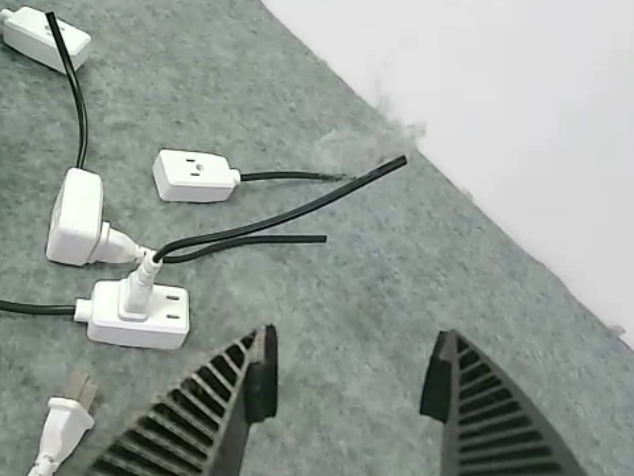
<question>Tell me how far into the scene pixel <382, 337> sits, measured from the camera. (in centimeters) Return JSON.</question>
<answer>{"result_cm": 40.8}</answer>
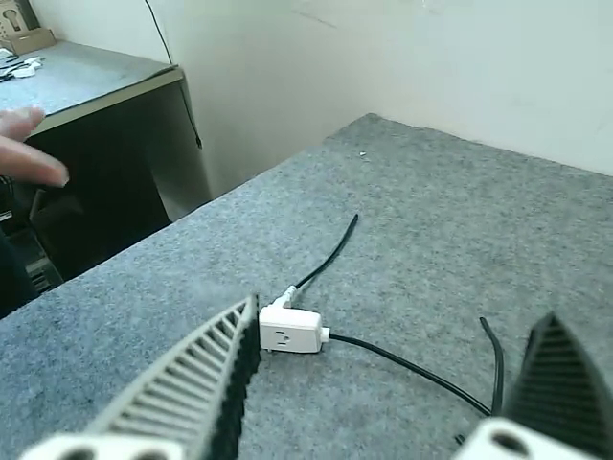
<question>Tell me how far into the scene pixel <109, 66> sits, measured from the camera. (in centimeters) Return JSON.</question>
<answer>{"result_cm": 113.1}</answer>
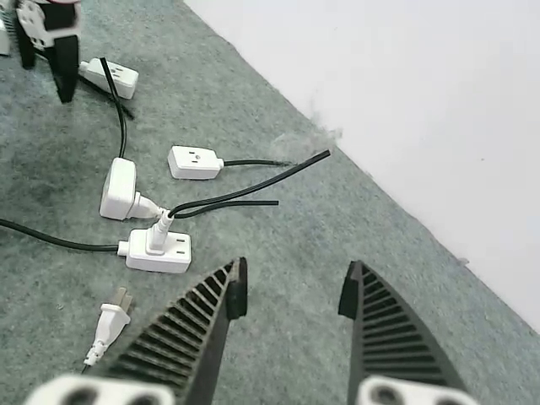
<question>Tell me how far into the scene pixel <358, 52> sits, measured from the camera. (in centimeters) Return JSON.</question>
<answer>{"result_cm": 53.1}</answer>
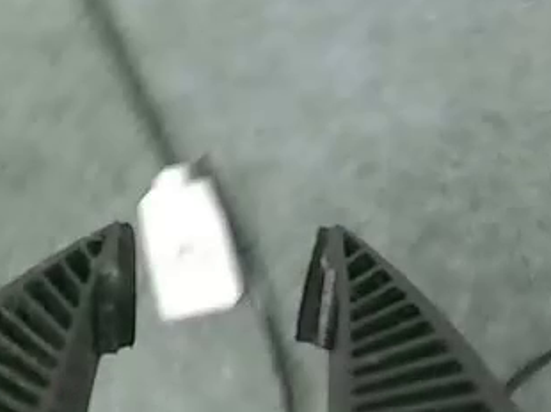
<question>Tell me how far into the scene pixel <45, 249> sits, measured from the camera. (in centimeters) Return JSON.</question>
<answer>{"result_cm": 31.6}</answer>
